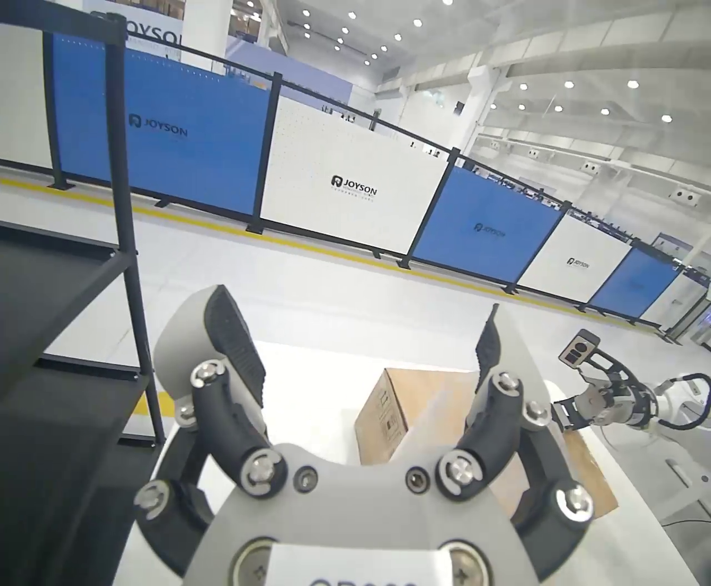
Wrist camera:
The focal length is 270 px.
Q: What is the distance between the camera and the spot at pixel column 173, row 125? [metres] Round it.
A: about 1.8 m
Q: Compute the norm of the vector from the spot at pixel column 173, row 125 to the spot at pixel column 176, row 195. [metres] Round it.
A: about 0.5 m
Q: In this image, is the spot at pixel column 136, row 567 over 0.1 m away from the camera? (Y/N)
A: Y
Q: How far back from the lens is the spot at pixel column 448, row 225? [metres] Round it.
A: about 2.5 m
Q: Using depth, how far is the spot at pixel column 376, row 287 from the spot at pixel column 206, row 216? [metres] Round it.
A: about 1.6 m
Q: Give me the depth of the spot at pixel column 188, row 231. [metres] Round it.
A: about 1.9 m
Q: How far is the spot at pixel column 448, row 225 to the spot at pixel column 136, row 567? [metres] Round it.
A: about 2.7 m
